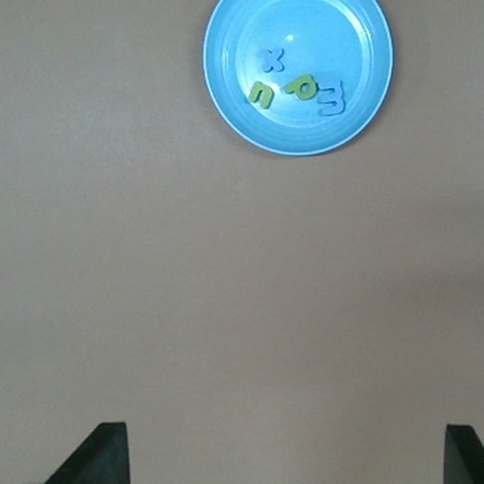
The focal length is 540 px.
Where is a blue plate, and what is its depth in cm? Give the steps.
Pixel: (298, 42)
Edge pixels: (203, 56), (392, 56)
Size in pixels = 392 − 203 = 189 px
Real size ≈ 19.9 cm
Depth = focal length × real size ÷ size in pixels = 540 × 19.9 ÷ 189 = 56.9 cm
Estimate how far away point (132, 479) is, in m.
0.677
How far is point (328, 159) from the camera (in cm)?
60.3
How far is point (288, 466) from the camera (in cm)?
67.1
